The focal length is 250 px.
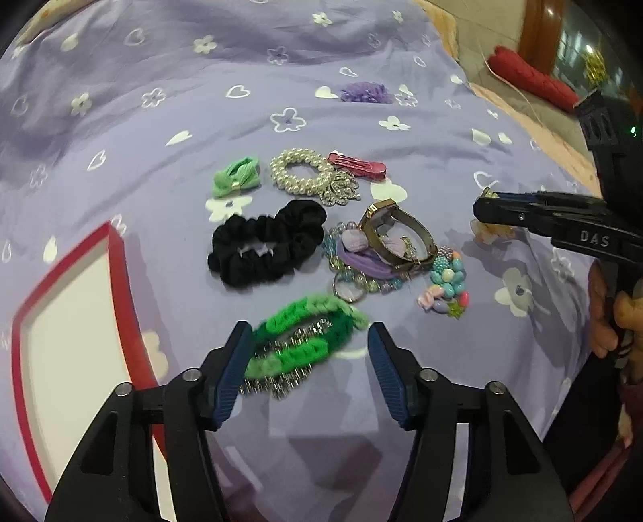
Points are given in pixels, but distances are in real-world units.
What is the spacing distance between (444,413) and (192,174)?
0.28 m

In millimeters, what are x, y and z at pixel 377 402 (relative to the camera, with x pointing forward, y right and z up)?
(120, 38, -77)

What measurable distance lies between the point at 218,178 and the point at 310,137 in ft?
0.40

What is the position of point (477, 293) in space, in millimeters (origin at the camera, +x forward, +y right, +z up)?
(154, 125, -22)

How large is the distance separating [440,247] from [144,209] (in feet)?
0.93

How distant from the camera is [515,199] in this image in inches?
4.91

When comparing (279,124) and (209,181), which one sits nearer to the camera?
(209,181)

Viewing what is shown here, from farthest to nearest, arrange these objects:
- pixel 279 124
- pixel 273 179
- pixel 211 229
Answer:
pixel 279 124 → pixel 273 179 → pixel 211 229

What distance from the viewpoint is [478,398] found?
63mm

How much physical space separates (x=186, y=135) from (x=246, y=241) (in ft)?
0.67

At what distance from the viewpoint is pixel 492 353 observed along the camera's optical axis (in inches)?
4.80

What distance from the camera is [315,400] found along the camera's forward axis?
12.5 cm

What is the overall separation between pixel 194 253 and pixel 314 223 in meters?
0.10

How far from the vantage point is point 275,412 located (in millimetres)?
121

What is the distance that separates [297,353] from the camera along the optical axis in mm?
134

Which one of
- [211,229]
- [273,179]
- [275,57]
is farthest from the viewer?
[275,57]

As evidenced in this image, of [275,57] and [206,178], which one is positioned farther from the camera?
[275,57]

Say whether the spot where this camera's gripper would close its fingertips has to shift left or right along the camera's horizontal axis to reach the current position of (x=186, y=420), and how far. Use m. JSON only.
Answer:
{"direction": "left", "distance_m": 0.035}

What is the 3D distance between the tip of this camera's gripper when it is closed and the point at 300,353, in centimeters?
1.7

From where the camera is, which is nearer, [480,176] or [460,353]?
[460,353]

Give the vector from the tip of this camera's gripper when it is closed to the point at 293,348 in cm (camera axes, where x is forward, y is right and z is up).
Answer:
(0.5, -0.9, -1.3)

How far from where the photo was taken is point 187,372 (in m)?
0.07

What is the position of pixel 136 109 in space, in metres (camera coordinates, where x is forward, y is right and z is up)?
(0.271, -0.286, 0.255)

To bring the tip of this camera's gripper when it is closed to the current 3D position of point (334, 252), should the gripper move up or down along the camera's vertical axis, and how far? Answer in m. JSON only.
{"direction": "up", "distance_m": 0.043}

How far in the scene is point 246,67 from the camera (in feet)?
1.11

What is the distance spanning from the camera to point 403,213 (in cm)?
19.4

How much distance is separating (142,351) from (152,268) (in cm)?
7.4
